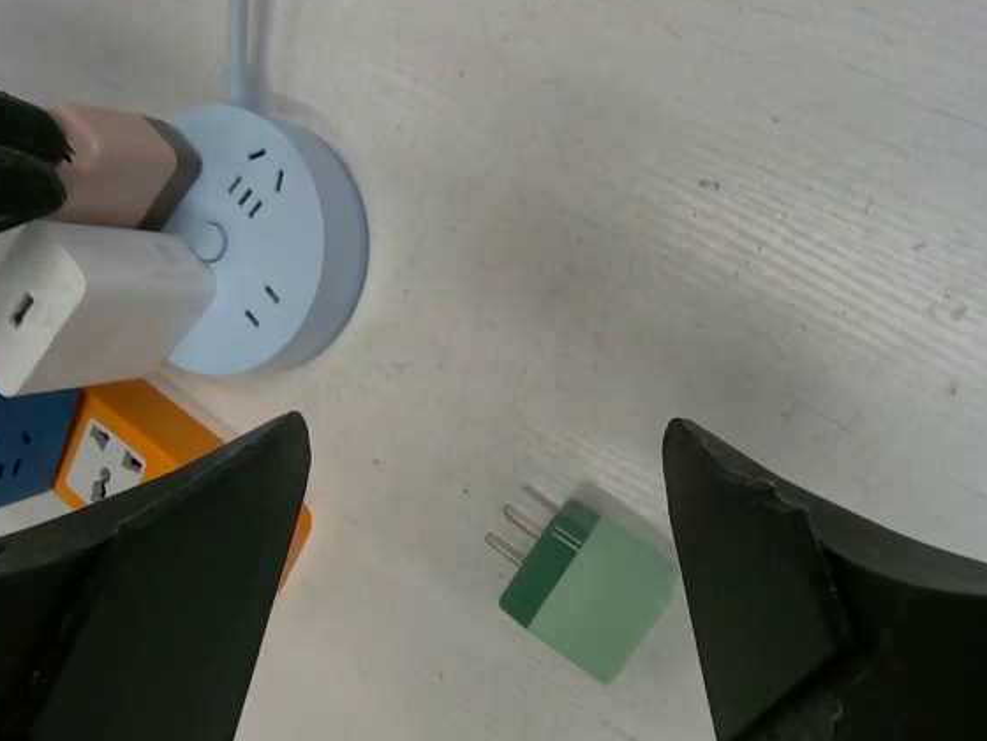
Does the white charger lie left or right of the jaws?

left

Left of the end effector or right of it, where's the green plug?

right

